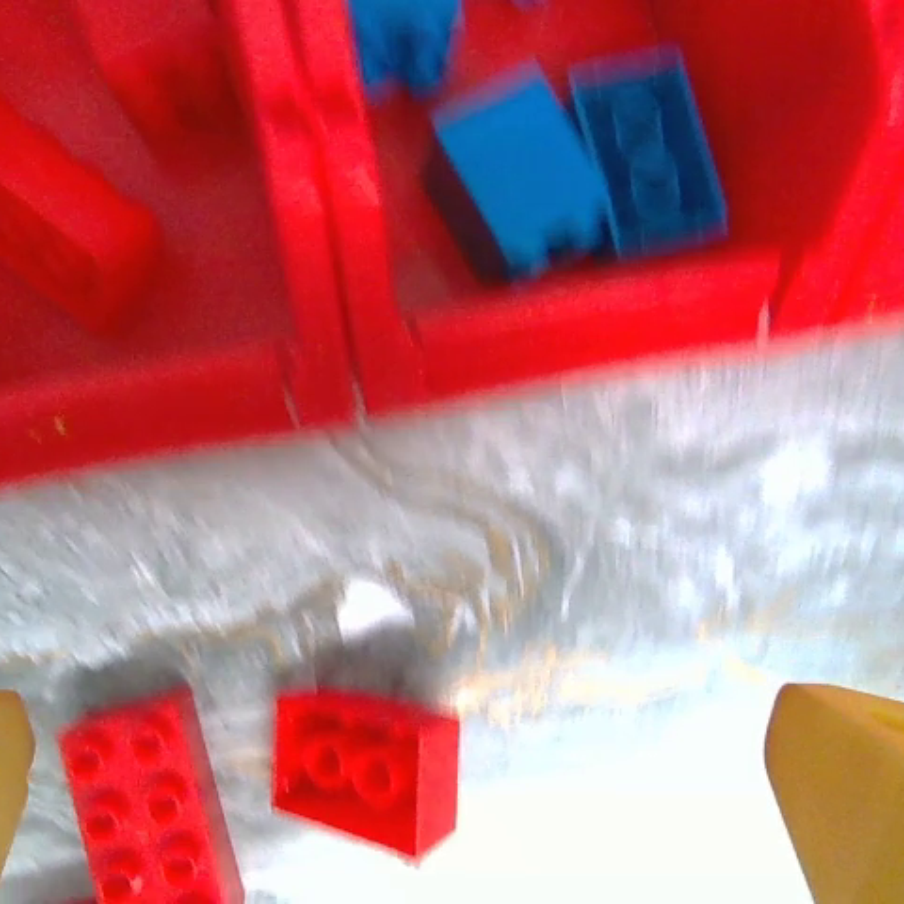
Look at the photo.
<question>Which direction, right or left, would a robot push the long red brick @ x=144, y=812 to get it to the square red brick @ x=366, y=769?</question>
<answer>right</answer>
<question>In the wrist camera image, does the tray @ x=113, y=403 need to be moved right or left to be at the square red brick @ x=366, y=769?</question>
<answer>right</answer>
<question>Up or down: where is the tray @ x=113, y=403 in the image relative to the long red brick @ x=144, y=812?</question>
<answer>up</answer>
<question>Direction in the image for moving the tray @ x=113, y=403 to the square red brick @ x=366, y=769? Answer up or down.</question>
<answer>down</answer>
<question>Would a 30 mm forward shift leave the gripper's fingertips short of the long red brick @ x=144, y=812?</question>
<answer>yes</answer>
